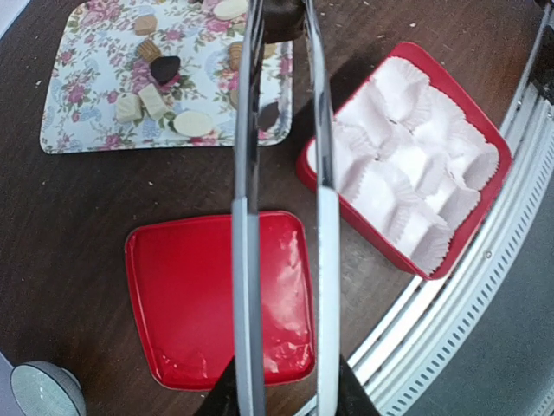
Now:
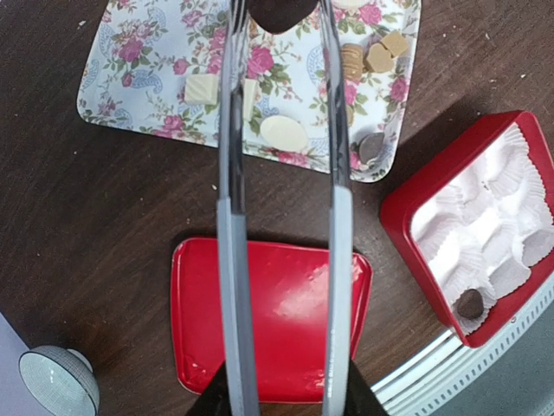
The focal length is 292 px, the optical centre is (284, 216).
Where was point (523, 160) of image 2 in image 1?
[427, 90]
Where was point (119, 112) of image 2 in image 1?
[72, 142]
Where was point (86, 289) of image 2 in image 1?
[63, 302]
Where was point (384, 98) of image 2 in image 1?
[276, 76]
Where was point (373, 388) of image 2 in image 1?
[353, 358]
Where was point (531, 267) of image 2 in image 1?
[480, 191]
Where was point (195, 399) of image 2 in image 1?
[176, 399]
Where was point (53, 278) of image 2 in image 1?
[36, 299]
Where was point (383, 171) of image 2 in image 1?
[285, 132]
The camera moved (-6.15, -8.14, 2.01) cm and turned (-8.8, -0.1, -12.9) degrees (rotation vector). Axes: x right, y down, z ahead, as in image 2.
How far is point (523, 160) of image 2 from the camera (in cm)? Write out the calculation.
Same point in image 1: (427, 90)
Lens distortion: too large to triangulate
Depth by eye ≈ 23.3 cm
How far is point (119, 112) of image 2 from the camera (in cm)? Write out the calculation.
Same point in image 1: (72, 142)
Lens distortion: too large to triangulate
Depth by eye ≈ 23.0 cm
